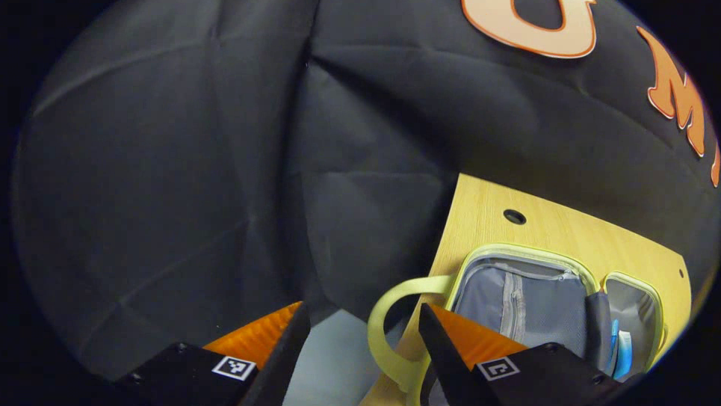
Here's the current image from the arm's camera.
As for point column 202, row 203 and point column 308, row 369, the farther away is point column 308, row 369.
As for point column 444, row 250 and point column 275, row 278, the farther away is point column 275, row 278.
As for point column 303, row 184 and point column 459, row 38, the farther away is point column 303, row 184.
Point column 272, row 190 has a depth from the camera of 53.9 cm.
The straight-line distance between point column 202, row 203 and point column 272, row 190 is 17.9 cm.
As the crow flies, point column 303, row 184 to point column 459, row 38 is 54.6 cm.
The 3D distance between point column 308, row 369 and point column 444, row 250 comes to 86.6 cm.
